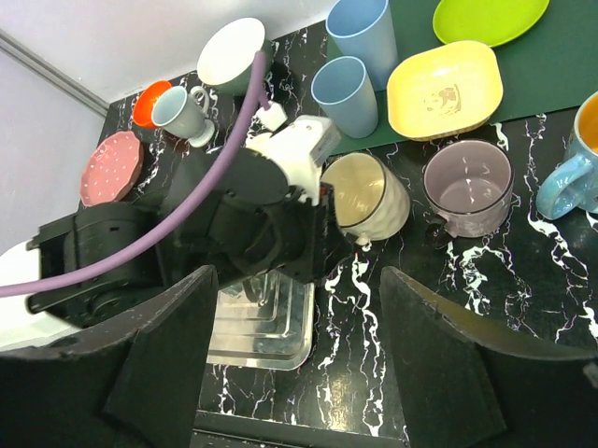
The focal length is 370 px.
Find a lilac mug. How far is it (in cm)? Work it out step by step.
Pixel: (468, 176)
Endpoints: (466, 140), (471, 237)
Apparent span = sqrt((471 - 466)^2 + (237 - 140)^2) = 97 px
Real span ≈ 11.2 cm
Depth = focal length * real span / apparent span = 370 * 11.2 / 97 = 42.7 cm
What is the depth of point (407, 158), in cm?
51.8
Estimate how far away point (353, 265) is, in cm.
49.8
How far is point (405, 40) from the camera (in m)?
0.591
